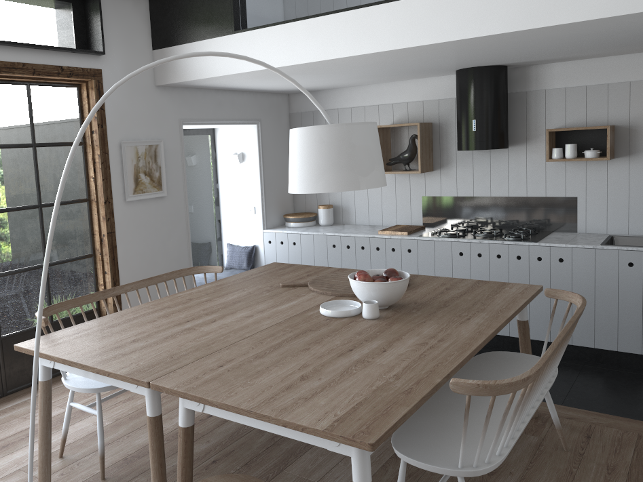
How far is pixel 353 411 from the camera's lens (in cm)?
195

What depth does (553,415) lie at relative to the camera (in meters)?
3.14

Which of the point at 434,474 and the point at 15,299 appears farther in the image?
the point at 15,299

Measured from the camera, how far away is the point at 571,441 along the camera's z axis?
10.7ft

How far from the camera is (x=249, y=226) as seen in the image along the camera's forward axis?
625cm

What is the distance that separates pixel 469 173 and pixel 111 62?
3217mm

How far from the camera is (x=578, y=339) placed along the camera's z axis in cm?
470

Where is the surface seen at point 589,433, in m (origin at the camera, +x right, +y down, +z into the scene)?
(1.41, 1.01, 3.33)

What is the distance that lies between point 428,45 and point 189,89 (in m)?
2.37

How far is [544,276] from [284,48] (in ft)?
8.58

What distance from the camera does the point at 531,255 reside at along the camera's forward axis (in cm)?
477

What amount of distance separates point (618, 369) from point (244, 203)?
365cm

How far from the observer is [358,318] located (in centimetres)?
295

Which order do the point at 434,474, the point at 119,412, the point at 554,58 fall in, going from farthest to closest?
the point at 554,58 > the point at 119,412 > the point at 434,474

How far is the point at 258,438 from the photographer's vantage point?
336 centimetres

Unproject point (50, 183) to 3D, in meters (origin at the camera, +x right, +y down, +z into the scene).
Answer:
(-1.96, -0.42, 4.22)

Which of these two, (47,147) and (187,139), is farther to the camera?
(187,139)

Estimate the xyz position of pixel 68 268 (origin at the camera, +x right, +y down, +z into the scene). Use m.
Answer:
(-1.89, 0.21, 4.40)

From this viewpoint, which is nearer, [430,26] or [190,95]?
[430,26]

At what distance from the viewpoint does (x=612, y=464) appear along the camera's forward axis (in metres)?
3.02

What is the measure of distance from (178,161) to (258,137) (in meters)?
1.16

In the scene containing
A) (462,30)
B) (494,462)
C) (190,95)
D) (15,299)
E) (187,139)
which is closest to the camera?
(494,462)

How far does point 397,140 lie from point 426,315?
316 cm
